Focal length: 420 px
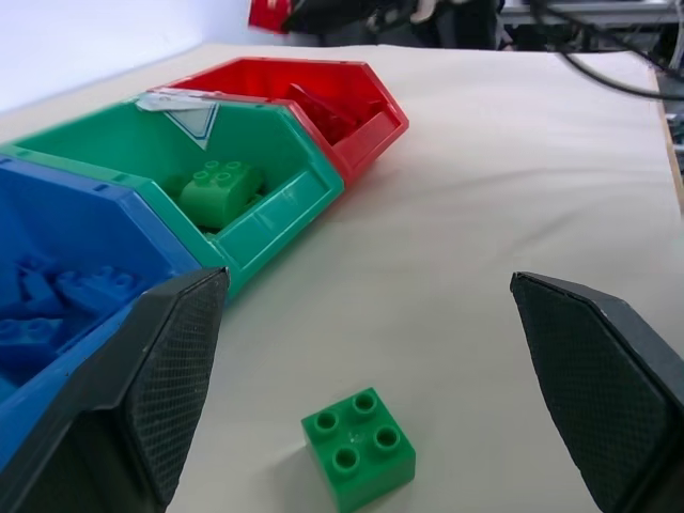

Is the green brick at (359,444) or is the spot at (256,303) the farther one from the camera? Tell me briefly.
Probably the spot at (256,303).
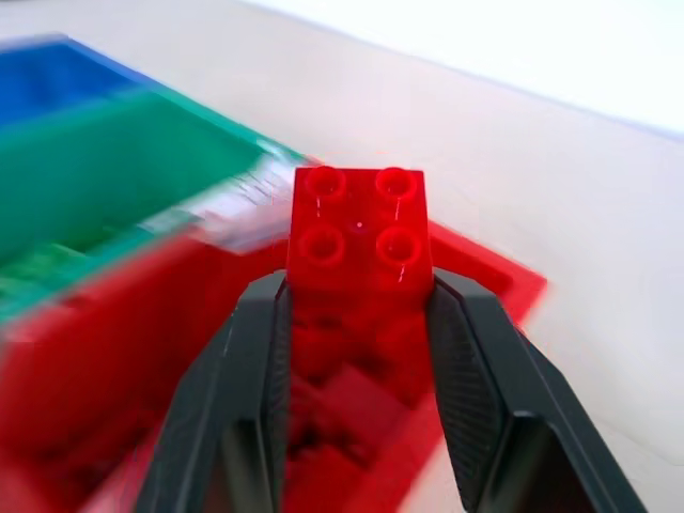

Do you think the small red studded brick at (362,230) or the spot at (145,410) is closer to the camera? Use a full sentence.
It looks like the small red studded brick at (362,230) is nearer.
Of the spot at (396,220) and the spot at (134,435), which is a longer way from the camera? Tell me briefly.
The spot at (134,435) is more distant.
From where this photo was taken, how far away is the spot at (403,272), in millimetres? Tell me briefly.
Roughly 89 mm from the viewpoint.
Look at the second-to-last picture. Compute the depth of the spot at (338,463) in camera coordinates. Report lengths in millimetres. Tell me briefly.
Looks like 145 mm.
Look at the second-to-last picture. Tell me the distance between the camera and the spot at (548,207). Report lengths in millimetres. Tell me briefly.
That's 299 mm.
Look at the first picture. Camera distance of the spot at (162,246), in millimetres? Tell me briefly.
189 mm.
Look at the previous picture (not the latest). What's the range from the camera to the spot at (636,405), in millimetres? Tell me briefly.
The spot at (636,405) sits about 62 mm away.
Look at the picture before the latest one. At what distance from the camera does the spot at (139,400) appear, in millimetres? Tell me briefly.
Approximately 59 mm.
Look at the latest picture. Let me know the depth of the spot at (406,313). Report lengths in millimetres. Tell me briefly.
95 mm, roughly.
